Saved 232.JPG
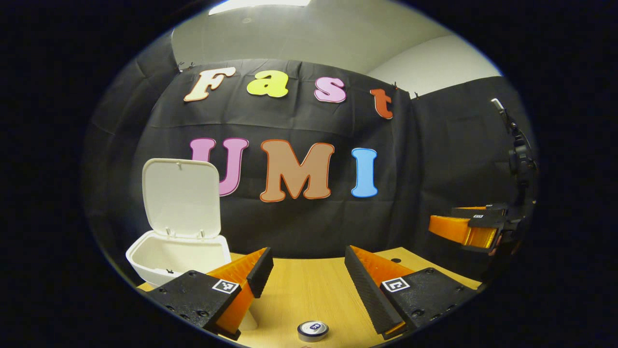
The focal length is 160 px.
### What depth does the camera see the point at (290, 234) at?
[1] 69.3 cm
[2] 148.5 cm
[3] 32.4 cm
[1]

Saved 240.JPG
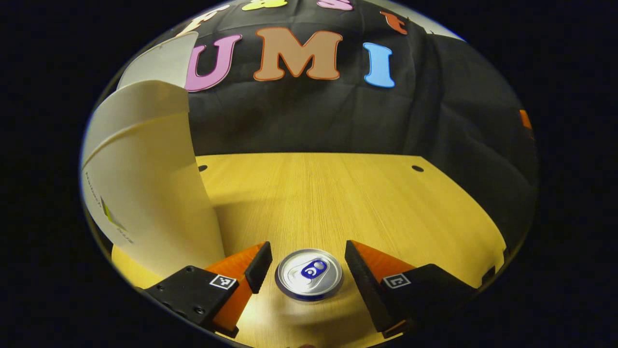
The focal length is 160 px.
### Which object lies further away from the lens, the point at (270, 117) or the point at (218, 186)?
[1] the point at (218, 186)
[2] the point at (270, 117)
[2]

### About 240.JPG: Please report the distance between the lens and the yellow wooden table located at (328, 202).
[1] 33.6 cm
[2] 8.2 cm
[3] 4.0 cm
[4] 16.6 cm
[1]

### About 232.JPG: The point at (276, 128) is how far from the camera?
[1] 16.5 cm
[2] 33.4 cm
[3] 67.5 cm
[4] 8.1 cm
[3]

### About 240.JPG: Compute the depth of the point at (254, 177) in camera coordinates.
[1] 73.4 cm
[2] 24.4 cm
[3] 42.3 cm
[3]

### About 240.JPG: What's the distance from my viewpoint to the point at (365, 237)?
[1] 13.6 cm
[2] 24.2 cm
[2]

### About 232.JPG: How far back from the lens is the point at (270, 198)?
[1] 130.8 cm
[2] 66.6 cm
[2]

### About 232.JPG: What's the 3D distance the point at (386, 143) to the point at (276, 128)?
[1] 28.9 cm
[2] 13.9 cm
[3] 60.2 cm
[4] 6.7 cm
[3]

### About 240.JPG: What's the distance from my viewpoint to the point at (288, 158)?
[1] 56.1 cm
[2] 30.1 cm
[1]

